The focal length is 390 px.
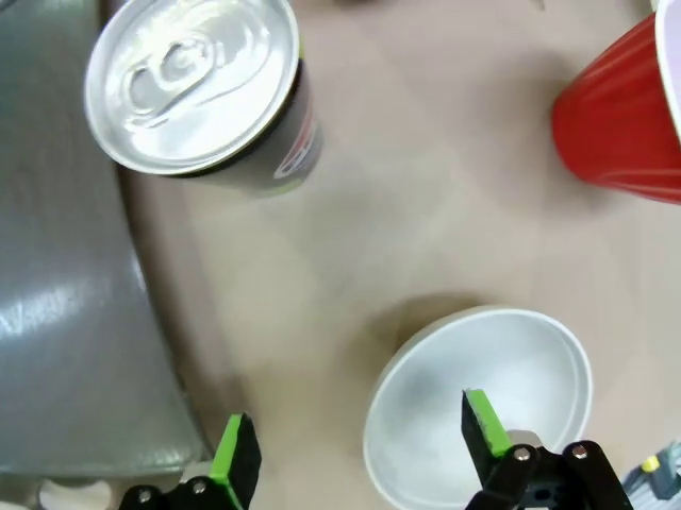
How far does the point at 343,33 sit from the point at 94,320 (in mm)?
207

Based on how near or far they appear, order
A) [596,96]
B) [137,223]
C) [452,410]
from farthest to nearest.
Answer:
[137,223] → [452,410] → [596,96]

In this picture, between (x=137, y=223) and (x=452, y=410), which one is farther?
(x=137, y=223)

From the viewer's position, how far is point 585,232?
0.190 meters

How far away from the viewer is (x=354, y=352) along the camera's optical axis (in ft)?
0.644

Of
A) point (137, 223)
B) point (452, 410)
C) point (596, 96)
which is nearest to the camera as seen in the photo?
point (596, 96)

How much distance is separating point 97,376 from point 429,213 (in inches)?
8.33

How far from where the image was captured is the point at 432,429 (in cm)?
16.5

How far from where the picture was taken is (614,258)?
19.3 centimetres

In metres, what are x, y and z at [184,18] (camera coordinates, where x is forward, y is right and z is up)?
(0.067, -0.034, 0.052)

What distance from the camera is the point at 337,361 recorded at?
197 mm

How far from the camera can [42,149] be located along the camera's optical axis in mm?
173

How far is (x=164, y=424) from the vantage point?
0.197 meters

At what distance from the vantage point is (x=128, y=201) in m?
0.183

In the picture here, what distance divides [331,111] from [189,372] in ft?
0.515

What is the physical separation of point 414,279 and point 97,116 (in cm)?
15.8

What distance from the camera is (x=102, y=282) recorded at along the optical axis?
18.4 centimetres

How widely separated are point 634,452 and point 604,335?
5.04 inches

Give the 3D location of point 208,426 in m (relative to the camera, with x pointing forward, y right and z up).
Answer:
(0.201, -0.077, -0.096)

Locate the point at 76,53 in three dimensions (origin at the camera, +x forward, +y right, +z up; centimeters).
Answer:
(16.6, -15.6, 12.3)

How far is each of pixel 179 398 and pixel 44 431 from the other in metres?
0.131

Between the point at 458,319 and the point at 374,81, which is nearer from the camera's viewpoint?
the point at 458,319

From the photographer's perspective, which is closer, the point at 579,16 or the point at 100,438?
the point at 579,16
